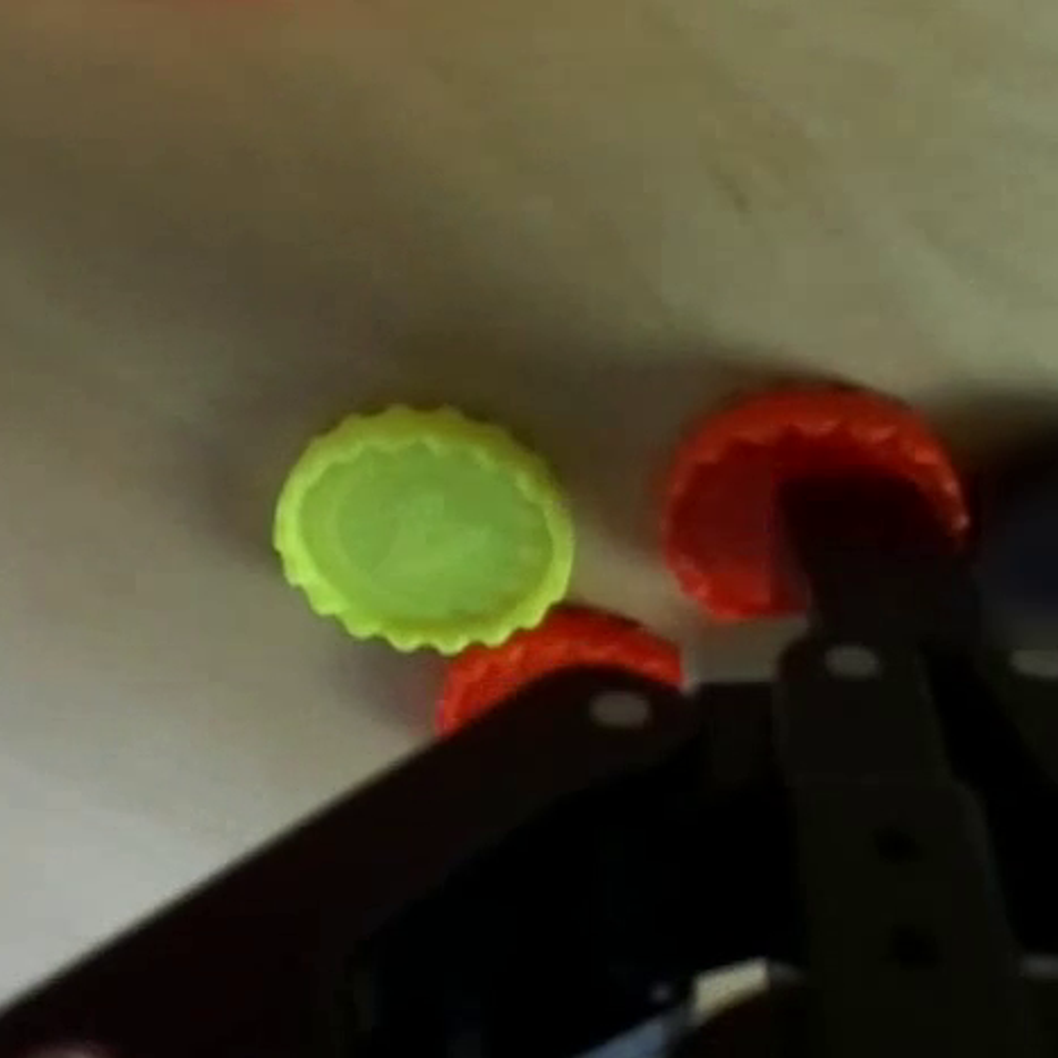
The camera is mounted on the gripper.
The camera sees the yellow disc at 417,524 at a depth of 0.176 m.
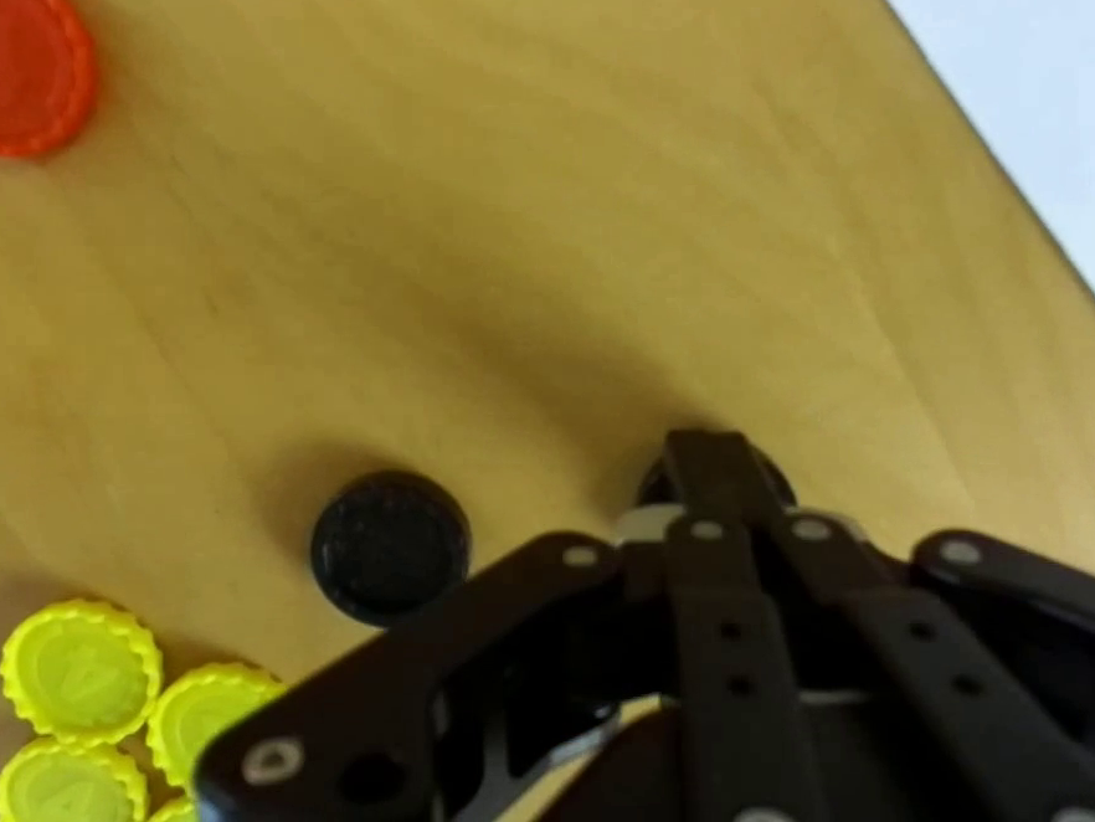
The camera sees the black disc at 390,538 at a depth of 0.177 m.
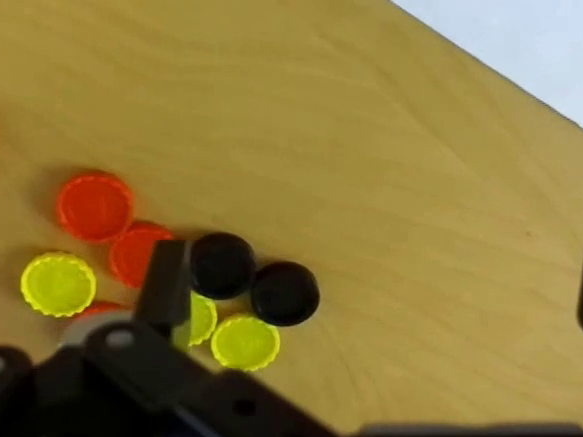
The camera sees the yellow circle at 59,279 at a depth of 0.321 m.
